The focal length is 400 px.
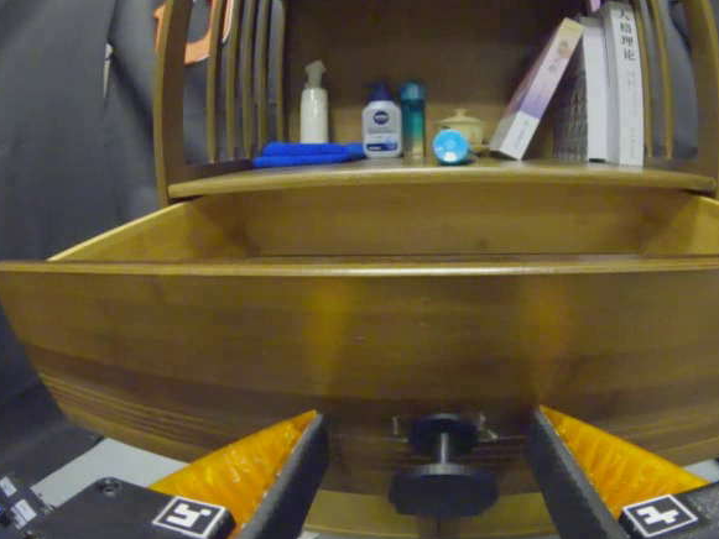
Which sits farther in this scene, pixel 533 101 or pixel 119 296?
pixel 533 101

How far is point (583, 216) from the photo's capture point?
37.1 cm

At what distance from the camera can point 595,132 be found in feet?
1.332

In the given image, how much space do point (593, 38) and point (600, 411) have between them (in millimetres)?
514

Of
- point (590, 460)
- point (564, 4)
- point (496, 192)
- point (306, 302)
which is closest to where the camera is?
point (590, 460)

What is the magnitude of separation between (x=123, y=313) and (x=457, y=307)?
0.458 ft

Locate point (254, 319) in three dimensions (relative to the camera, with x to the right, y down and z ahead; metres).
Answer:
(-0.038, 0.020, 0.138)

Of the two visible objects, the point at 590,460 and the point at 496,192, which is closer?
the point at 590,460

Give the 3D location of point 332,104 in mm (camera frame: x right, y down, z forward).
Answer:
(-58, -328, 641)

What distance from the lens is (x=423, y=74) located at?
0.591 metres

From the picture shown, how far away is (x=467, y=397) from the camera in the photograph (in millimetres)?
134

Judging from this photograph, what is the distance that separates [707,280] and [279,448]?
164 mm

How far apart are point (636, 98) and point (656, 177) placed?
17.6 centimetres

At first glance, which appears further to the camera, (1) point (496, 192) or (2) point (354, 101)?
(2) point (354, 101)

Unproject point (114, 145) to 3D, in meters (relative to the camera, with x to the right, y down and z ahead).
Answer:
(-0.768, -0.412, 0.978)

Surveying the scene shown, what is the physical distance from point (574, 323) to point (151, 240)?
0.312 m

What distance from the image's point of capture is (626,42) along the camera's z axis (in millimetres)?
328

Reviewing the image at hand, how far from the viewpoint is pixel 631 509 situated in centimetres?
5.7

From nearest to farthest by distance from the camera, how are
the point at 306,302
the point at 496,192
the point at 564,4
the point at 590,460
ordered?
the point at 590,460 → the point at 306,302 → the point at 496,192 → the point at 564,4

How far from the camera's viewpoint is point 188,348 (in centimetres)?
15.0

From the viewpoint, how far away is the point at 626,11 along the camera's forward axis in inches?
12.25

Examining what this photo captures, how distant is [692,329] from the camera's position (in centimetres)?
10.9

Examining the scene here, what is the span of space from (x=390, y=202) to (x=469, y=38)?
0.418 metres
